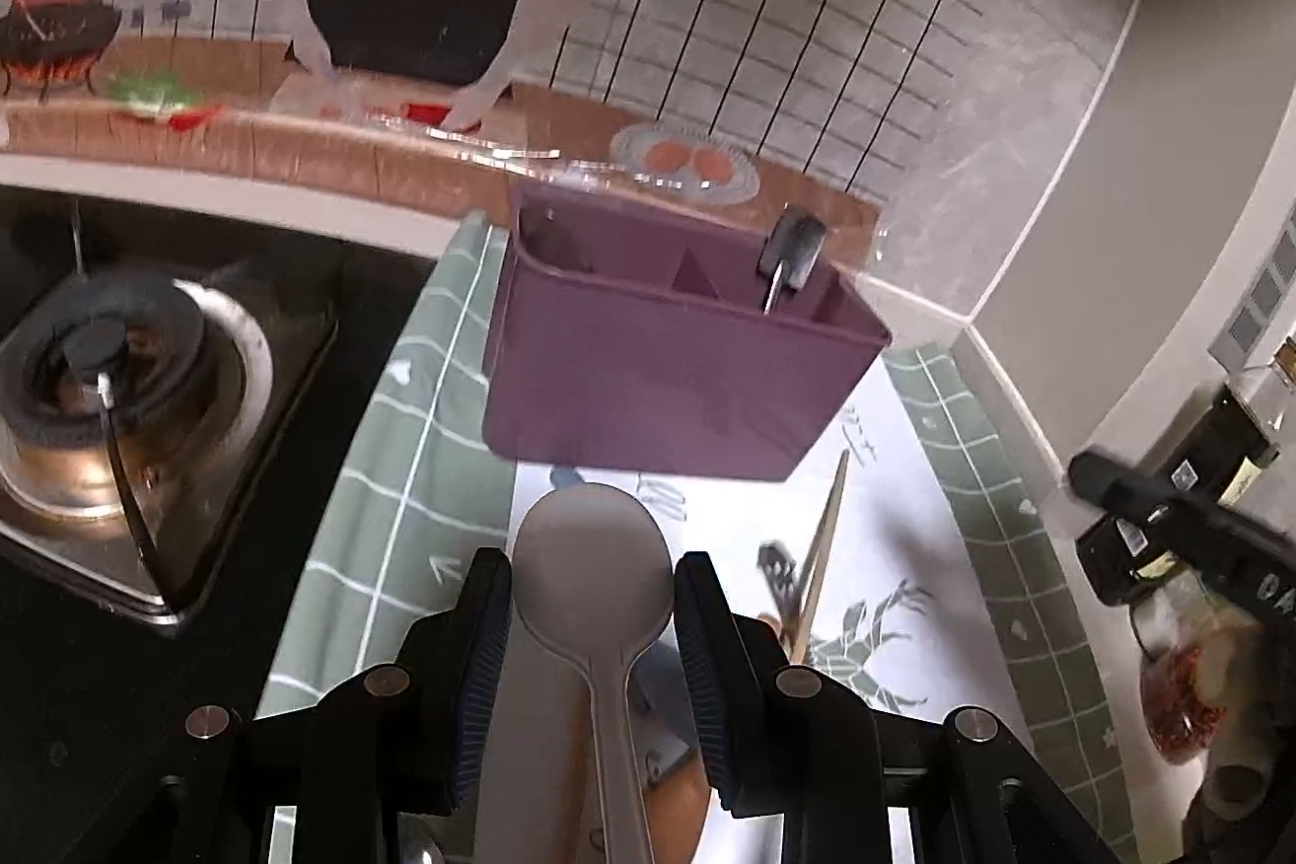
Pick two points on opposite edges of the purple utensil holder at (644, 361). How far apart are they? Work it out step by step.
Actual size: about 13.4 cm
Edge pixels: (666, 473), (707, 222)
Apparent size = sqrt((707 - 666)^2 + (473 - 222)^2) = 254 px
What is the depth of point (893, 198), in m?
0.43
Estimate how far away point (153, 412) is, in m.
0.21
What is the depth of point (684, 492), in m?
0.31
